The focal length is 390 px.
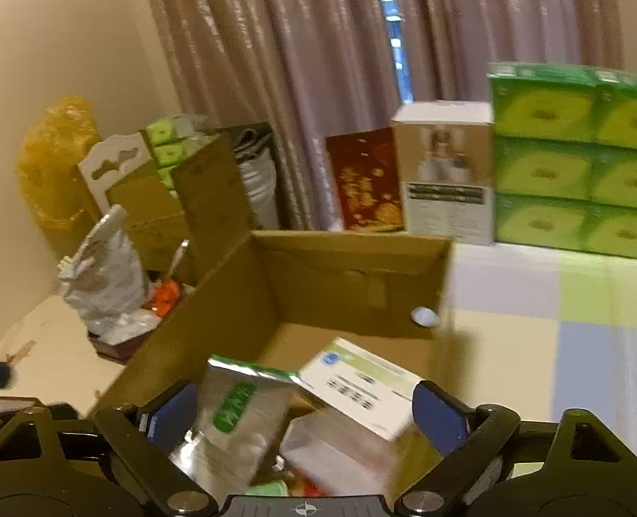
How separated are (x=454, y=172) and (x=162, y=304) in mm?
782

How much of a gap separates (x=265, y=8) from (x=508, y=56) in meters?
0.887

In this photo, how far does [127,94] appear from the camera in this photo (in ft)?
5.119

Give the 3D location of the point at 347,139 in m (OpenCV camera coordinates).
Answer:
(0.039, -0.159, 0.517)

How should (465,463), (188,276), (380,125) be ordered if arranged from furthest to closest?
(380,125)
(188,276)
(465,463)

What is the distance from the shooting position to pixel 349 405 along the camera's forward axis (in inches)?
12.54

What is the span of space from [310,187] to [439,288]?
4.396 feet

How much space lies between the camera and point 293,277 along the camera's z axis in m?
0.419

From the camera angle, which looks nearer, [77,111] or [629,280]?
[629,280]

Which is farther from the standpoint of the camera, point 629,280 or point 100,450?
point 629,280

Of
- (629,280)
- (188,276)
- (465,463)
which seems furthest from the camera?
(188,276)

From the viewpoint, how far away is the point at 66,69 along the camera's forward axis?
4.117 feet

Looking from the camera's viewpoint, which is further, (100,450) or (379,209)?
(379,209)

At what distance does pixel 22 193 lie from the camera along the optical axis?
3.735 ft

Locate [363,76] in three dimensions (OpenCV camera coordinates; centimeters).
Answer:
(17.0, -67.1, 136.2)

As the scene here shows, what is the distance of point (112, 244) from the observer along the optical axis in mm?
956

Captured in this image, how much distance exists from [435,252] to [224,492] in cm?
25.4

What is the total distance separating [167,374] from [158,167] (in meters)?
1.170

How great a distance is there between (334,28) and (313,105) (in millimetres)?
319

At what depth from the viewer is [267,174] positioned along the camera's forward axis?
1490mm

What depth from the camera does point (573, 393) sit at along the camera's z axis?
0.302 meters

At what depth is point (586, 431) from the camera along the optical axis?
69 millimetres

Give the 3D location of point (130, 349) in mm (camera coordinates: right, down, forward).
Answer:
(-456, 217, 879)
